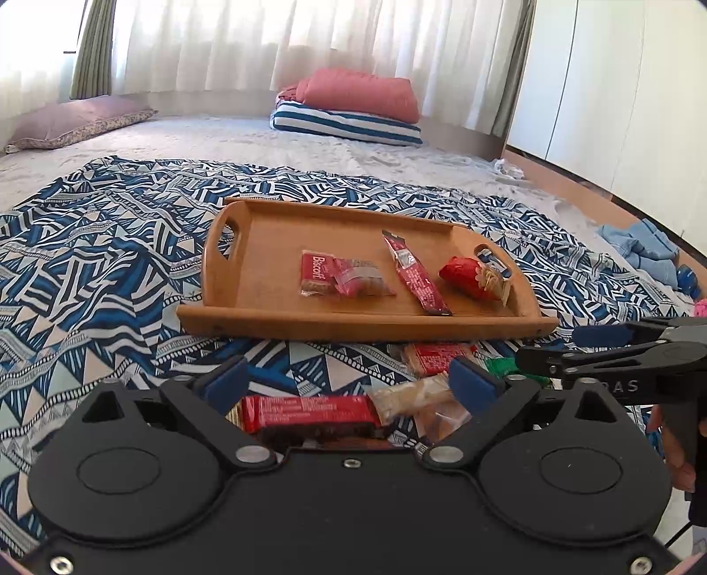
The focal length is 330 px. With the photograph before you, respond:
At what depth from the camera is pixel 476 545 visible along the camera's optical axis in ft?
0.117

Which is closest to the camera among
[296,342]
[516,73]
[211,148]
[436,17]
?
[296,342]

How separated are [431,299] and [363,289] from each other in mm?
68

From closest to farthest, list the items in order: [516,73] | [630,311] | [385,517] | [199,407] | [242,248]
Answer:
[385,517], [199,407], [242,248], [630,311], [516,73]

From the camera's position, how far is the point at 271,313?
24.4 centimetres

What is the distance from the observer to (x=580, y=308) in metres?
0.402

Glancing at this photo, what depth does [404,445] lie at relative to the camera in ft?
0.626

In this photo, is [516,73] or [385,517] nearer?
[385,517]

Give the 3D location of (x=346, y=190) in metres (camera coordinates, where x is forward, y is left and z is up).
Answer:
(0.614, 0.010, 0.168)

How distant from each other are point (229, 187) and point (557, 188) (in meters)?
1.341

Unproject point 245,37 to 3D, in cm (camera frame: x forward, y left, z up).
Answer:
(122.1, 51.9, 117.1)

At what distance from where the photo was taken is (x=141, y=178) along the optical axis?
0.484 meters

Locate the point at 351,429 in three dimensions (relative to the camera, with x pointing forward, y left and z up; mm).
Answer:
(187, 1, -92)

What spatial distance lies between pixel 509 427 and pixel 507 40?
2.121 metres

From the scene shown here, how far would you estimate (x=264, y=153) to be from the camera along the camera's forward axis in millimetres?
807

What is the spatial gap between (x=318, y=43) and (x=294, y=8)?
233 millimetres

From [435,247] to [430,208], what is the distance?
192mm

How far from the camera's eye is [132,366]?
178 millimetres

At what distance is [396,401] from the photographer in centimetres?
20.6

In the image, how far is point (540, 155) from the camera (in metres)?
1.299

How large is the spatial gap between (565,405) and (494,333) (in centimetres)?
24.3

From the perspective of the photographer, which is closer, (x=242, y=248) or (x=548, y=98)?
(x=242, y=248)

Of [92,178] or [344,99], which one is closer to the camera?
[92,178]
